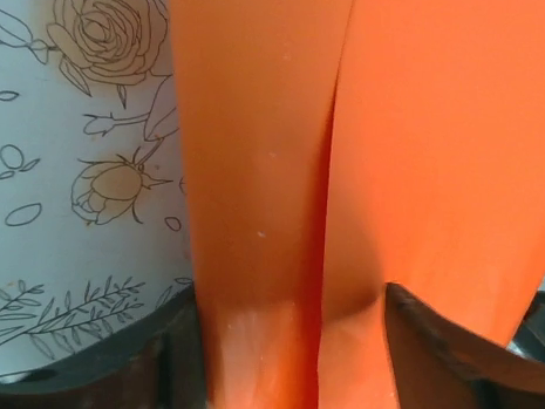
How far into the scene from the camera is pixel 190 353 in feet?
0.37

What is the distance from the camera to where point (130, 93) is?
0.12 m

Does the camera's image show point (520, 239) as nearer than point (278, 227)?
No

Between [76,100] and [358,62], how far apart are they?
0.241 ft

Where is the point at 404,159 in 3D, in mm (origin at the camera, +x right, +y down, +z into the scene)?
(43, -14, 148)

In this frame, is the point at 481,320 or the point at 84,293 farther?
the point at 481,320

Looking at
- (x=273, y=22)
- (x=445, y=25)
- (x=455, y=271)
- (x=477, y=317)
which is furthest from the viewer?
(x=477, y=317)

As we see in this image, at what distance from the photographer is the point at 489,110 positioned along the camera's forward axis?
0.16 metres

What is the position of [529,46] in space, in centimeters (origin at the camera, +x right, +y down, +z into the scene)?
(9.5, -5.8, 16.7)

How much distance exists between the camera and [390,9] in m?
0.13

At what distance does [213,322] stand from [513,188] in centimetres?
13.6

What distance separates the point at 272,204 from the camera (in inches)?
4.93

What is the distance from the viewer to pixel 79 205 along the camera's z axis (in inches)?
4.70

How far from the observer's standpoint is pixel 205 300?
5.00 inches

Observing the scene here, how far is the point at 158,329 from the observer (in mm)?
100

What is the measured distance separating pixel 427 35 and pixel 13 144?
0.12 m

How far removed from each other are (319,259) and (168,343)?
5.6cm

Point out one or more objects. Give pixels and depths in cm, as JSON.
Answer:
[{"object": "paper", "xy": [451, 125], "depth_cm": 15.6}]
